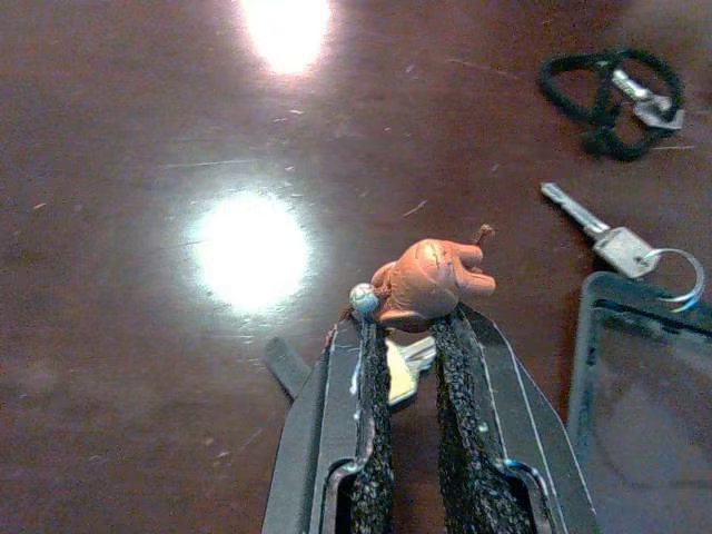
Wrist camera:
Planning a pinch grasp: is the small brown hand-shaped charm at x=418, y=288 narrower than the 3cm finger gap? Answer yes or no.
Yes
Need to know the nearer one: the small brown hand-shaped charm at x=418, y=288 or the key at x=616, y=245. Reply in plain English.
Of the small brown hand-shaped charm at x=418, y=288 and the key at x=616, y=245, the shallower in depth is the small brown hand-shaped charm.
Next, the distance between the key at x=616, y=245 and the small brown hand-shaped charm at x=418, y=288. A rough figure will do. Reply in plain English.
In the real scene, the key at x=616, y=245 and the small brown hand-shaped charm at x=418, y=288 are separated by 0.11m, point to point.
